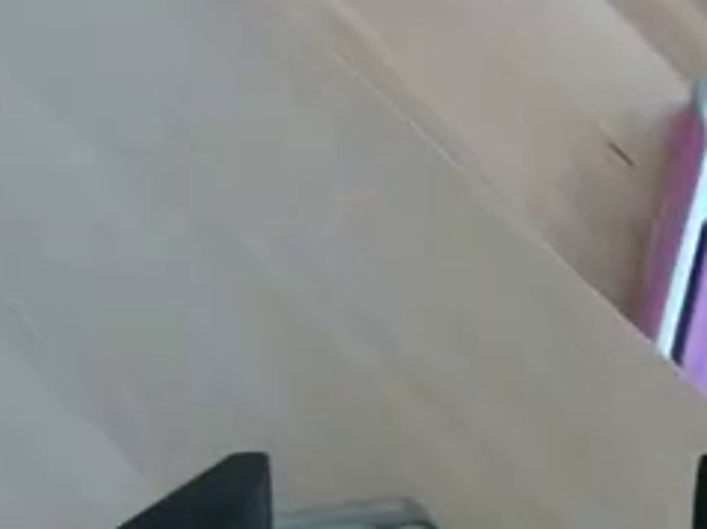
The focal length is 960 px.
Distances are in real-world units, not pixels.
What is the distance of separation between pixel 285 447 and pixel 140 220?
0.240 feet

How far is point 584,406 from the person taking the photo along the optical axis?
0.823ft

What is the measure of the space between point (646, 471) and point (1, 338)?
175 mm

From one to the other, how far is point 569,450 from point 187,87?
143 millimetres

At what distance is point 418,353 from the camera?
0.255 meters

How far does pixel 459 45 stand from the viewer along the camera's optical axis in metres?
0.427

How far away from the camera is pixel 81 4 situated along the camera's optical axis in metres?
0.275

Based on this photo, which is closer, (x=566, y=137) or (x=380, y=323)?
(x=380, y=323)

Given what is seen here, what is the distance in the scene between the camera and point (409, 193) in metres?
0.263

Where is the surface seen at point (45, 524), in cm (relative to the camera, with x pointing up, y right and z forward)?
(-6.8, -8.0, 24.8)

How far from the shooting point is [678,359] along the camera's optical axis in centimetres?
37.1

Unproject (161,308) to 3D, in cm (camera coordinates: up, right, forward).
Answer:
(-1.2, -5.1, 25.9)

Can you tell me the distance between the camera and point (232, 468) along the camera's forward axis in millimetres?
100

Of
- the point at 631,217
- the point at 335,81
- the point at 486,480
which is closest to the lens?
the point at 486,480

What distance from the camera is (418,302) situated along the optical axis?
0.844ft

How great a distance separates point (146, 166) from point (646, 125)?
0.794 ft

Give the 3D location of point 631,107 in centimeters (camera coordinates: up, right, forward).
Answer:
(6.8, 12.3, 42.0)

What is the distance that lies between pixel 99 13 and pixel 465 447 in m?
0.157

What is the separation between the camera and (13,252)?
0.263 m

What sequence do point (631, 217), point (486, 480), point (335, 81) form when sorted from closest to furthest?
1. point (486, 480)
2. point (335, 81)
3. point (631, 217)

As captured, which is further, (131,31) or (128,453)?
(131,31)

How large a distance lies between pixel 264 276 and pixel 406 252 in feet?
0.127

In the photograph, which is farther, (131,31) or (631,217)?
(631,217)
